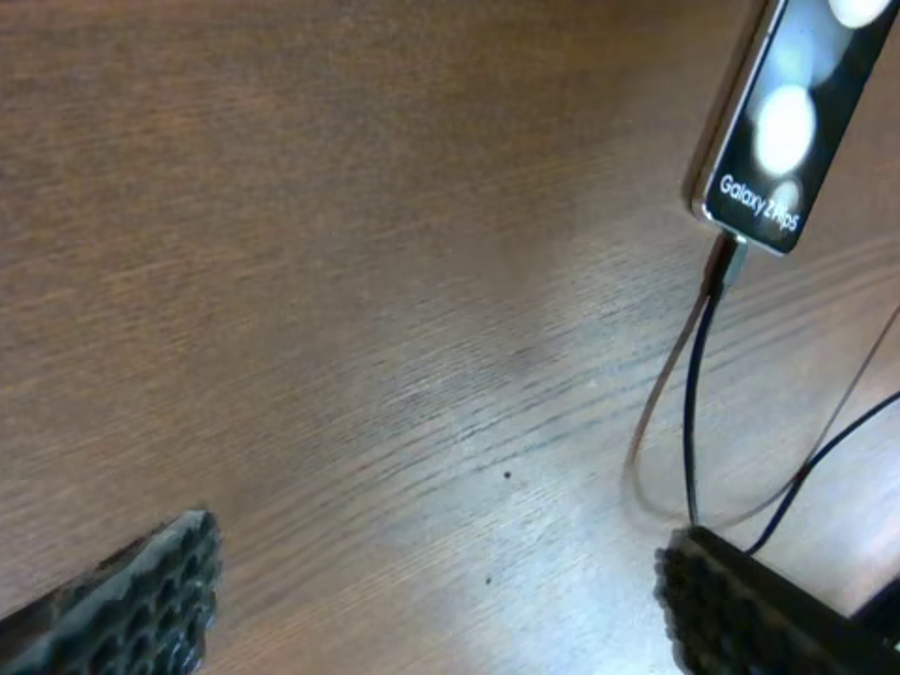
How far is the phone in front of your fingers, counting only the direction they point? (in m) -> Approximately 0.192 m
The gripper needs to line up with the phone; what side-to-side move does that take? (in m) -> Right: 0.143 m
